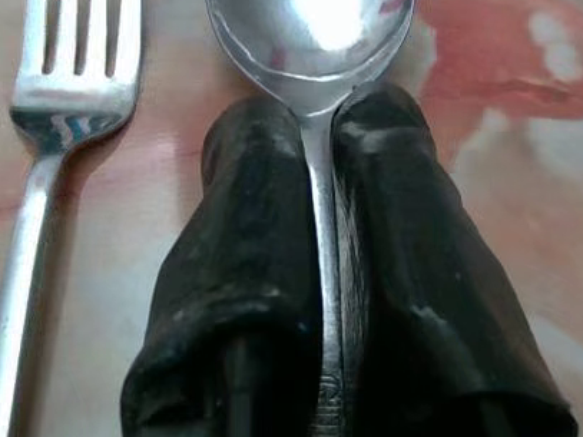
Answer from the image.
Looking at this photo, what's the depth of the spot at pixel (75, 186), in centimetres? 10.6 cm
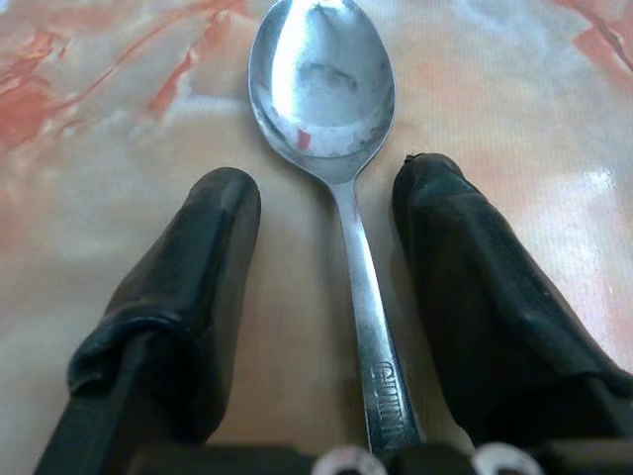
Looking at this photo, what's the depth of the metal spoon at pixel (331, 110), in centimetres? 11.8 cm
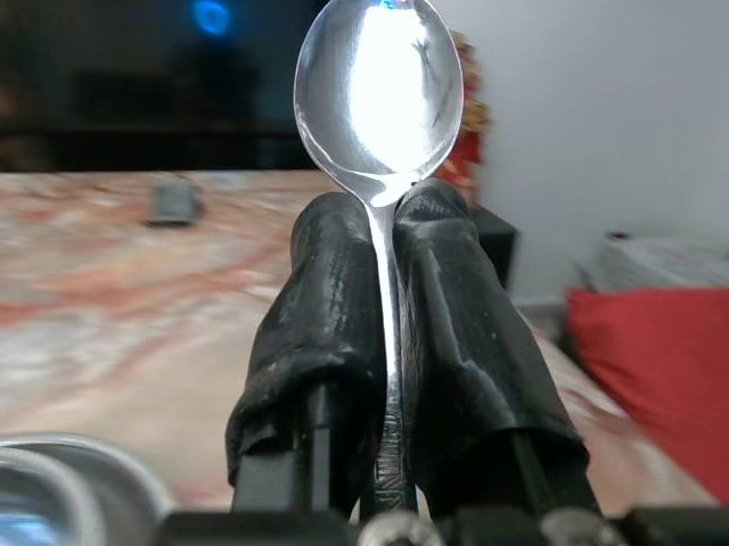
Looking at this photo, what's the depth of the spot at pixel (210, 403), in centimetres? 31.9 cm
